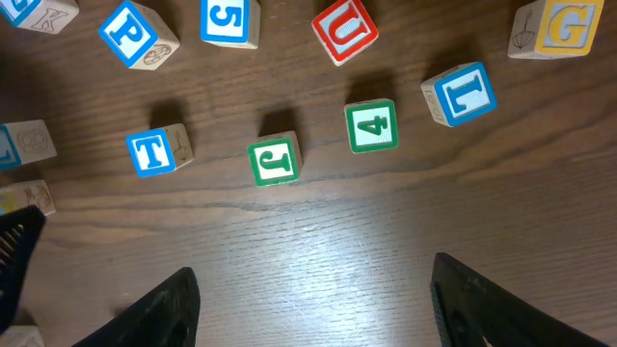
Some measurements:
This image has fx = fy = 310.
The end effector points straight at the cube at x=136, y=33 after shifting 10.6 centimeters to the left and 7.0 centimeters up.
The gap between the jaw tips and the block at x=555, y=23 is about 19.9 centimeters.
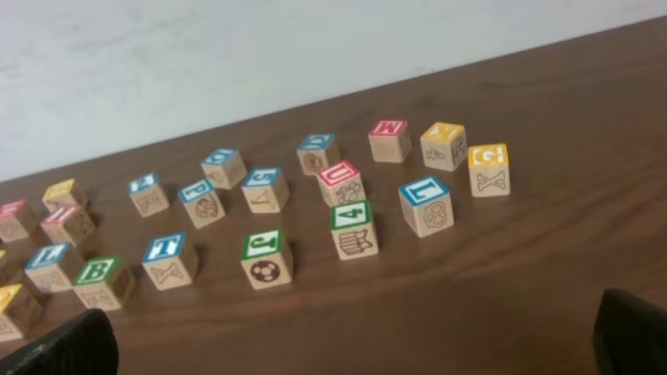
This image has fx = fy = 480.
The gap between the jaw tips and the block at x=423, y=194 is about 26.3 centimeters.
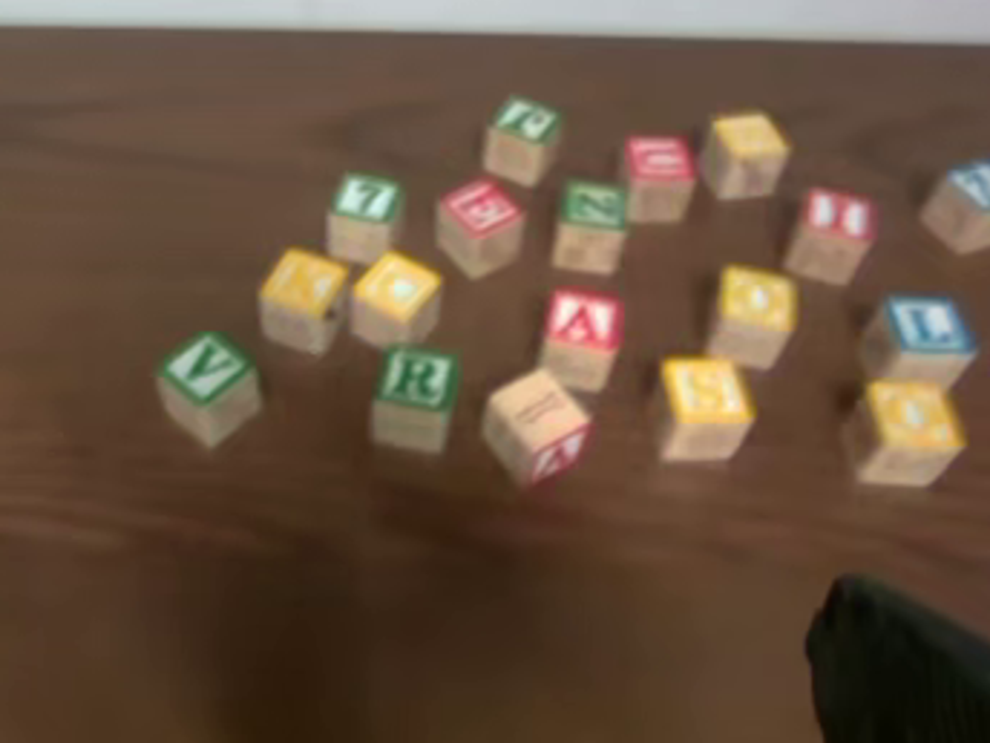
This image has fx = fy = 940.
The gap between the jaw tips and the yellow cube at x=401, y=286 is about 31.9 centimeters.
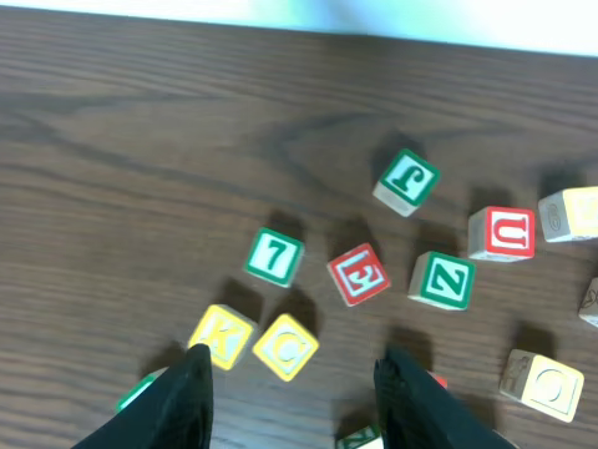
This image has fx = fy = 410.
The gap between the jaw tips and the yellow cube at x=285, y=347 is about 15.5 centimeters.
